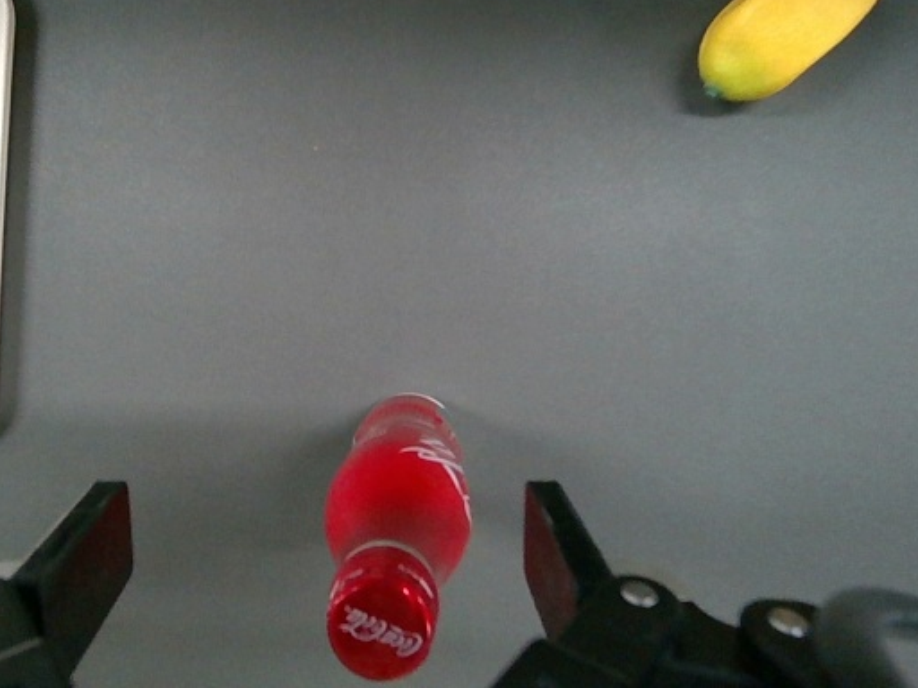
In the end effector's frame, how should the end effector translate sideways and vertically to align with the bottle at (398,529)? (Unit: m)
Right: 0.02 m, then down: 0.03 m.
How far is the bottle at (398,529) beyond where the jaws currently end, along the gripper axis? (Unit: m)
Approx. 0.04 m.
